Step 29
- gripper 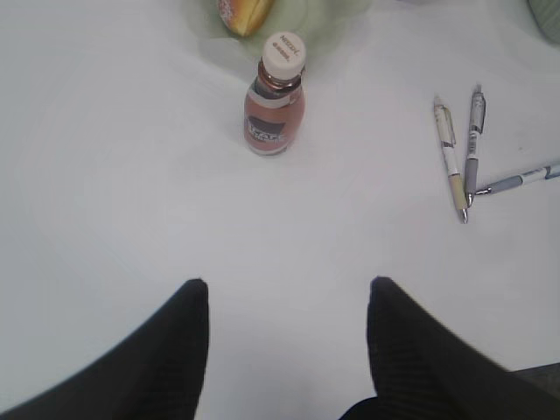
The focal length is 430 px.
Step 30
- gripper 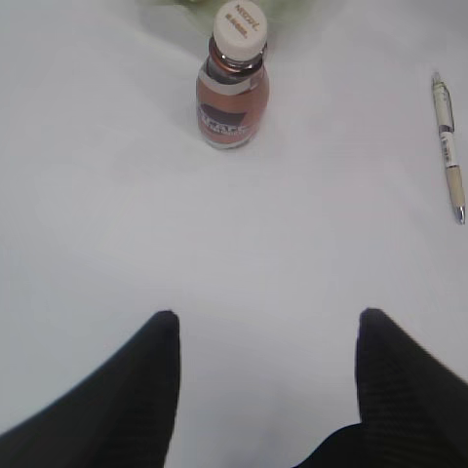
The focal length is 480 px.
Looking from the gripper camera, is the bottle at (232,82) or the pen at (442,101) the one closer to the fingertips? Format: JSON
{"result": "bottle"}

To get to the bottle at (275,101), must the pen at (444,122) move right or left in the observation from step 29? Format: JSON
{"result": "left"}

